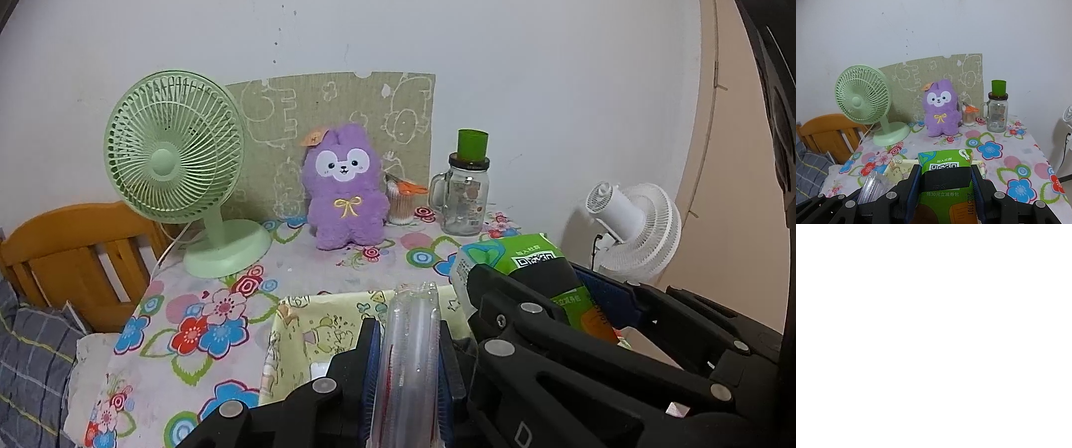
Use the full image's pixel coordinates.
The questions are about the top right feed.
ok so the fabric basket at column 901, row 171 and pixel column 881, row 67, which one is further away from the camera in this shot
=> pixel column 881, row 67
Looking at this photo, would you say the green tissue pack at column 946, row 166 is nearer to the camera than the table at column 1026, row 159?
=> yes
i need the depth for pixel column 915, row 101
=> 62.9 centimeters
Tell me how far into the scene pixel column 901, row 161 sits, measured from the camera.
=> 27.7 centimeters
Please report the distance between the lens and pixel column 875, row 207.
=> 5.8 centimeters
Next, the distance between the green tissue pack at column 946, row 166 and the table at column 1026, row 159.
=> 35.2 centimeters
